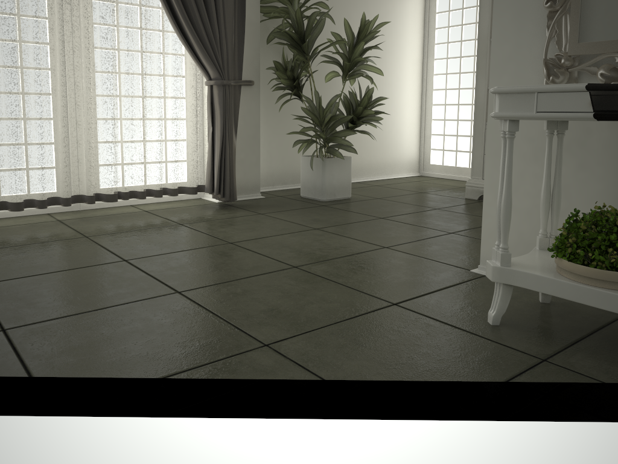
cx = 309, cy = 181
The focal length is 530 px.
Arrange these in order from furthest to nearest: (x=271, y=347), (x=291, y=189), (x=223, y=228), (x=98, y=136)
(x=291, y=189) → (x=98, y=136) → (x=223, y=228) → (x=271, y=347)

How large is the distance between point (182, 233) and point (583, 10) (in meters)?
2.33

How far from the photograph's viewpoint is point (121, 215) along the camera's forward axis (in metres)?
3.67

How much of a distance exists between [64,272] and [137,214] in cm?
136

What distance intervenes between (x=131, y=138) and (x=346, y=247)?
6.00ft

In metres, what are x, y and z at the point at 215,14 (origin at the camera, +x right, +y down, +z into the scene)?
(-0.67, -1.19, 3.79)

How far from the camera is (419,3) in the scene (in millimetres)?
6003

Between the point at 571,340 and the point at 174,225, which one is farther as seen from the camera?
the point at 174,225

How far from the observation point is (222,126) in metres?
3.86

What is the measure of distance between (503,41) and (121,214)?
2.71 meters

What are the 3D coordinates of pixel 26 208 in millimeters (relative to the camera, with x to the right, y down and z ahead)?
(-1799, 169, 3397)

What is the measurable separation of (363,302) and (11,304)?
1309mm

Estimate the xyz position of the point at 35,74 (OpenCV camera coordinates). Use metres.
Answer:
(-1.68, -0.66, 3.28)

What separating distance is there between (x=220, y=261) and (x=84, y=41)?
1.87m

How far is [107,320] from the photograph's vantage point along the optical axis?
183cm

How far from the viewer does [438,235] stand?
3179 millimetres

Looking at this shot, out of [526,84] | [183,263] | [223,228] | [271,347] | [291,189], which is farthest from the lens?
[291,189]

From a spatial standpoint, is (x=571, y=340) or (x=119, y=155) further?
(x=119, y=155)

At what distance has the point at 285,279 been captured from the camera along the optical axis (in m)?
2.30

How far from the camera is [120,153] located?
3.73 metres

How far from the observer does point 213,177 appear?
3.97m

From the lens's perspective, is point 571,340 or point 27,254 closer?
point 571,340

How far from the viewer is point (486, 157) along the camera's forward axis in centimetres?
238
